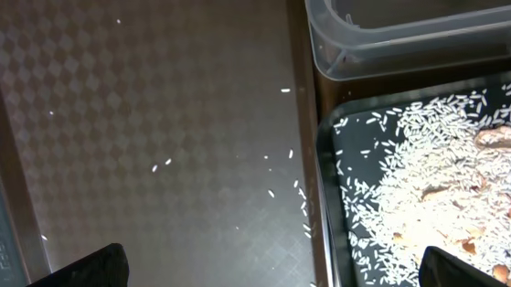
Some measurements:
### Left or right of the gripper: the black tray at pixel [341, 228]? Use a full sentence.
With the gripper as reference, the black tray at pixel [341, 228] sits to the right.

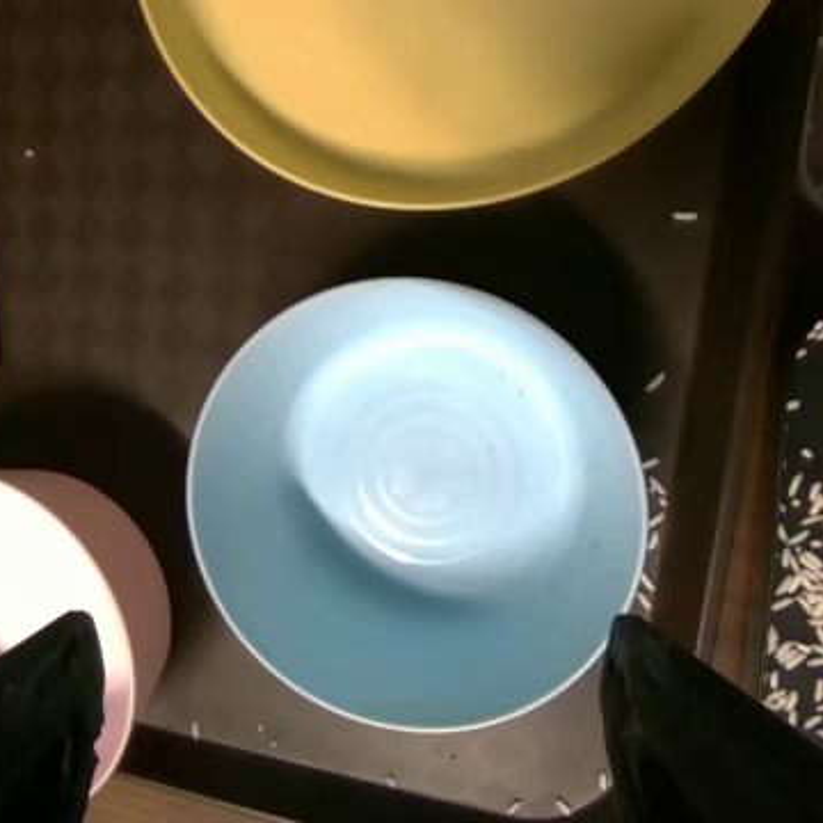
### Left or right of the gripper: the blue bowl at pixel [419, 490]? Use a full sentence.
With the gripper as reference, the blue bowl at pixel [419, 490] sits to the right.

